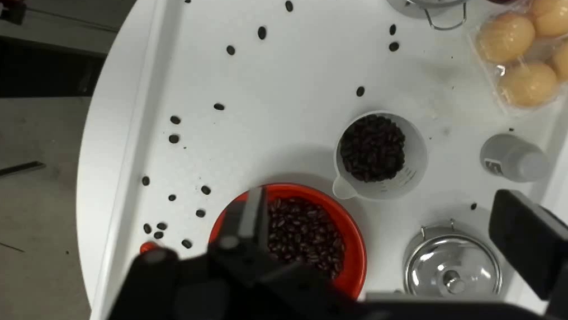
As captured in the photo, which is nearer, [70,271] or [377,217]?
[377,217]

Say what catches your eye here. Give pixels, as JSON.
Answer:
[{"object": "clear carton", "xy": [542, 49]}]

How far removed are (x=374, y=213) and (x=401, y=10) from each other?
0.220 metres

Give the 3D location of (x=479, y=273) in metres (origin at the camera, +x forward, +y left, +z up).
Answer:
(0.415, -0.201, -0.117)

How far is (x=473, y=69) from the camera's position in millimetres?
421

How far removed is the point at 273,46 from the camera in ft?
1.461

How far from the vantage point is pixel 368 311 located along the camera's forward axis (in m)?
0.086

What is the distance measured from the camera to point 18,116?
4.544 feet

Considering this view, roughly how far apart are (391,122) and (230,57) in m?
0.189

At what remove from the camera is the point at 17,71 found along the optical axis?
620 millimetres

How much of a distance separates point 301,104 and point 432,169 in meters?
0.160

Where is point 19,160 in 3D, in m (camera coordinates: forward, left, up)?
(1.411, 0.886, -0.003)

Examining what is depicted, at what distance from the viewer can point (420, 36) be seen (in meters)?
0.423

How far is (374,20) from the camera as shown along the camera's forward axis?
427mm

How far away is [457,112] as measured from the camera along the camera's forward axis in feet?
1.410

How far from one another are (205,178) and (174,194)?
0.145ft

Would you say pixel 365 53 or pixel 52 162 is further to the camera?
pixel 52 162

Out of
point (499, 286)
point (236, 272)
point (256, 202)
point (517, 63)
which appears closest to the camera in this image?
point (236, 272)
